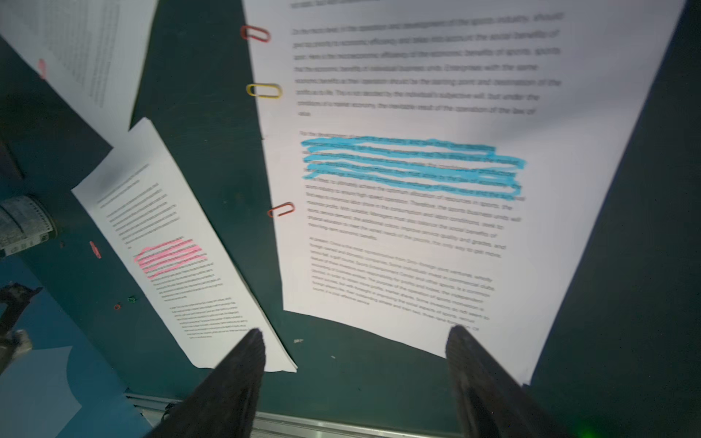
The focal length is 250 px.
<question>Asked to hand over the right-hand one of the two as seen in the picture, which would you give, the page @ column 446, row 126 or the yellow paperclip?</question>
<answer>The page.</answer>
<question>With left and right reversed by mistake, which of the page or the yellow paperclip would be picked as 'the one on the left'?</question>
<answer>The page.</answer>
